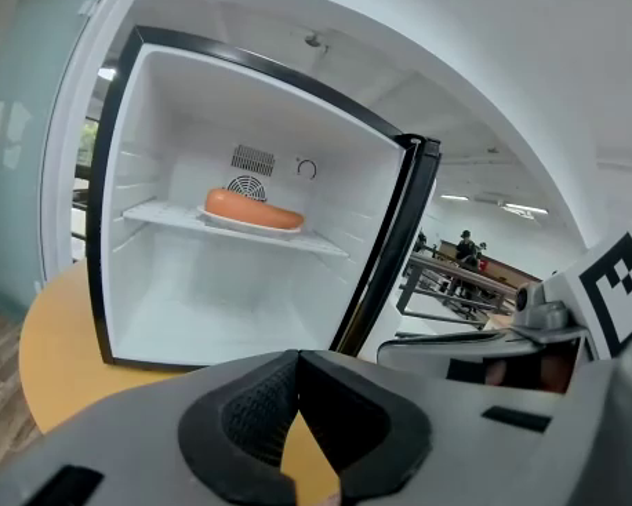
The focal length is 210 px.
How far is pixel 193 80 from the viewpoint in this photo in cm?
18.8

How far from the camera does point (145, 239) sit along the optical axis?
1.023 ft

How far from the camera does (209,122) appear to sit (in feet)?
1.116

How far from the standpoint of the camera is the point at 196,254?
1.379ft

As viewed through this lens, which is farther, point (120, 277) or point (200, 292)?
point (200, 292)

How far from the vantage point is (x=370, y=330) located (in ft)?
1.214

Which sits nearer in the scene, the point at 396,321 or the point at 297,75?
the point at 297,75

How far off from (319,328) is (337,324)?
54 mm

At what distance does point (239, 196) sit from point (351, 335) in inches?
12.36

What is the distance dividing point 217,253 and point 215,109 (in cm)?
29.5

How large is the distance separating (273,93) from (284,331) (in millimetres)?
419

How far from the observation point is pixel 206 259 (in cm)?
43.2

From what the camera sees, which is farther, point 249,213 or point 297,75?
point 249,213

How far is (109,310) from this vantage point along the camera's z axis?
0.201 meters

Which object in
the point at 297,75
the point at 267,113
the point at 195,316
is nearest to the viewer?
the point at 297,75

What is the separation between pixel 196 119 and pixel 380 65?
2.845 meters

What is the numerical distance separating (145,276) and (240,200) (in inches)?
10.28

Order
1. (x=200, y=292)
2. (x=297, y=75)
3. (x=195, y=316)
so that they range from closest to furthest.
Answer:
(x=297, y=75) < (x=195, y=316) < (x=200, y=292)

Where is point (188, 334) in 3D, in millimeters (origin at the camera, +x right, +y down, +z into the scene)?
(-224, 147, 318)

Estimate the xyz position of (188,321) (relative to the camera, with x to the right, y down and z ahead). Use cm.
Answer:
(-24.3, 13.5, 34.8)

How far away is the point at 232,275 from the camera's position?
1.535 feet

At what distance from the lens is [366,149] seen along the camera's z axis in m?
0.342

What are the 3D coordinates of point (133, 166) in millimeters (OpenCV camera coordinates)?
(-237, -114, 201)
